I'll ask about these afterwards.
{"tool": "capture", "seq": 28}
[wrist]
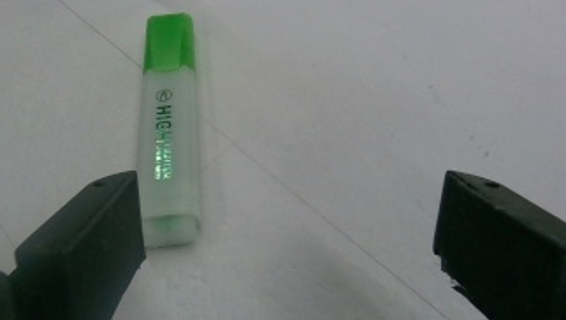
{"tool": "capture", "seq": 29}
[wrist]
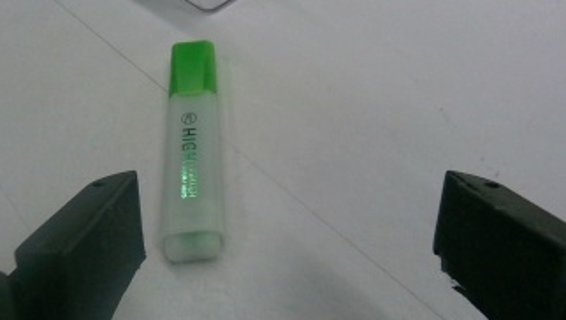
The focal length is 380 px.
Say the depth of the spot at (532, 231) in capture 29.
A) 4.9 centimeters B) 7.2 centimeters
B
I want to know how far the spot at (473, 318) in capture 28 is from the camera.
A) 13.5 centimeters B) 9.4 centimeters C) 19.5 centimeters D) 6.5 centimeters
A
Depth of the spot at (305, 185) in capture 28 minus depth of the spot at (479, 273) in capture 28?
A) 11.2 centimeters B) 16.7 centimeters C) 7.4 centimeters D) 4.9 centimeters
C
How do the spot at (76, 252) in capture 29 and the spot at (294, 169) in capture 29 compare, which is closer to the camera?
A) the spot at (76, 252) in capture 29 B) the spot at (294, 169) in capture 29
A
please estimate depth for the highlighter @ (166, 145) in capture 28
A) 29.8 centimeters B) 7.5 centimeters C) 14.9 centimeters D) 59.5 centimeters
C
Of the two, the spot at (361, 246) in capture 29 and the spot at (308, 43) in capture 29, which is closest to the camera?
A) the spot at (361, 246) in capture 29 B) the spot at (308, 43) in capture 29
A
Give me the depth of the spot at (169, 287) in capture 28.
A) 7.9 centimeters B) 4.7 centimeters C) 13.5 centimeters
C
